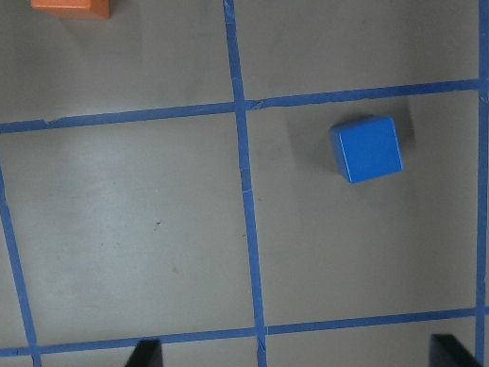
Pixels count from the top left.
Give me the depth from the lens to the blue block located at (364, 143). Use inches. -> about 15.1 inches
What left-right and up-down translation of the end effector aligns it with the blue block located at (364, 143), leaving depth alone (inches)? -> right by 3.1 inches and up by 2.8 inches
